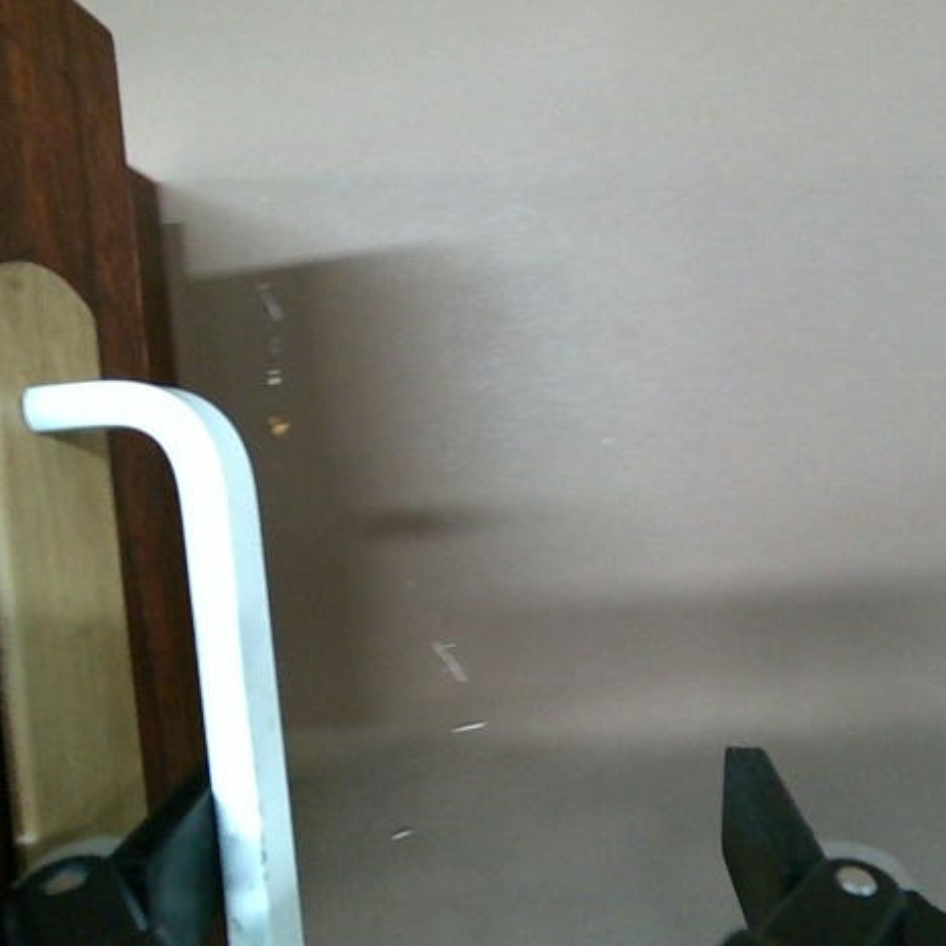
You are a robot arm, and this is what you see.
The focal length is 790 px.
Question: does the gripper need to shift right to line up with the white handle located at (x=224, y=643)
Answer: no

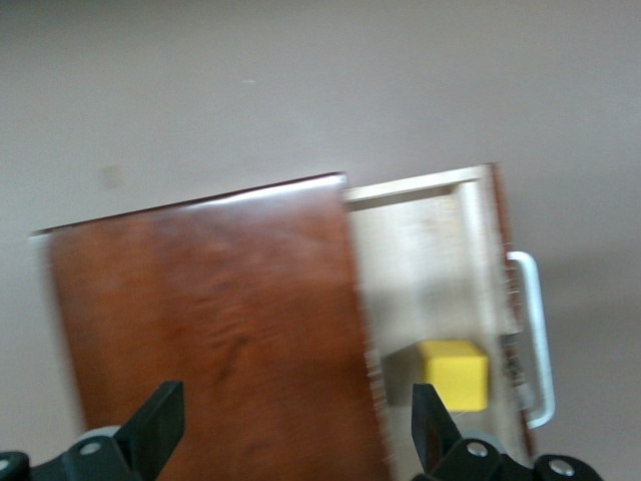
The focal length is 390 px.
Question: does the gripper need to shift right to line up with the cube
Answer: yes

